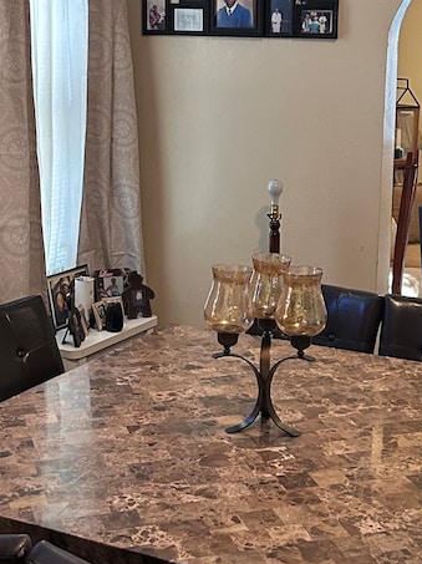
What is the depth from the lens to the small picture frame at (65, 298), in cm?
426.2
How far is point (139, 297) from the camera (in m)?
4.609
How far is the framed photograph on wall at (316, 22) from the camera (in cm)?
426.2
